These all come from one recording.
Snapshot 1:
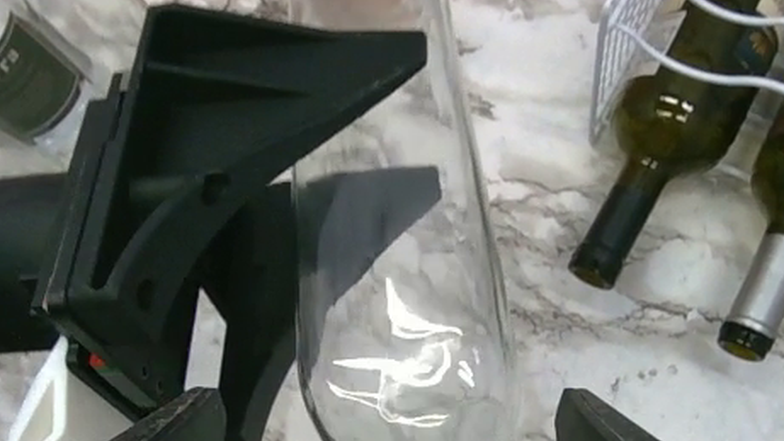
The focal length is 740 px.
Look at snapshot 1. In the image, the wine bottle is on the right.
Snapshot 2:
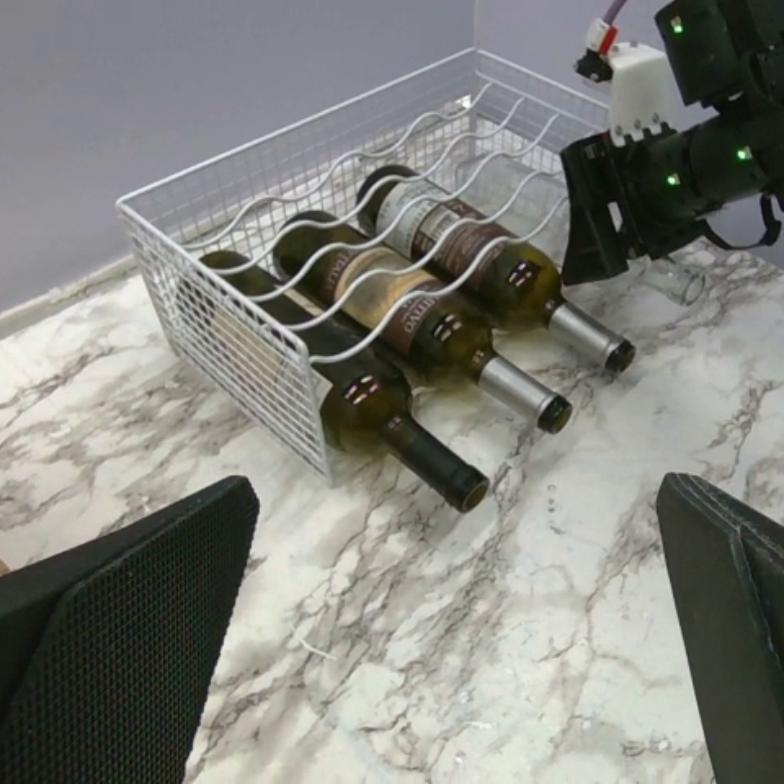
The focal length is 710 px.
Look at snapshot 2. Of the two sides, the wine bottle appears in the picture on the right.
